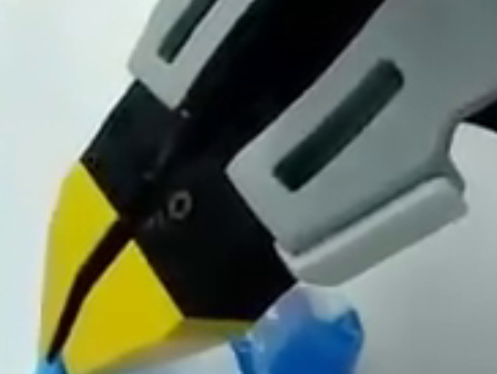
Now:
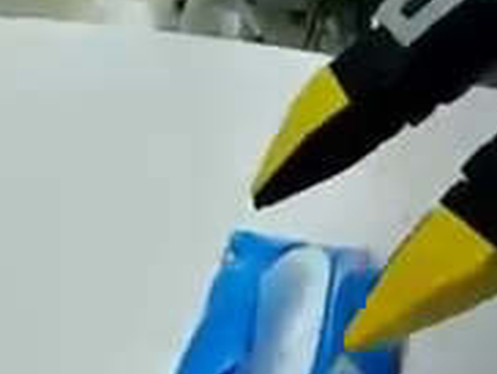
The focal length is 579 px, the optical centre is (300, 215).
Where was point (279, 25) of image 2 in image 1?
out of view
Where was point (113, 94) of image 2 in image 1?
out of view
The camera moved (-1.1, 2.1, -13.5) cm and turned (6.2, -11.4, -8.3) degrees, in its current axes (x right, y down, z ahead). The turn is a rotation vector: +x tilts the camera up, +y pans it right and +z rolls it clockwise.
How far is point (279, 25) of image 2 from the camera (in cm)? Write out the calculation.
In image 1: out of view, so can't triangulate
Depth ≈ 223.9 cm
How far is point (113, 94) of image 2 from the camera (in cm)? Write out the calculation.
In image 1: out of view, so can't triangulate
Depth ≈ 49.5 cm
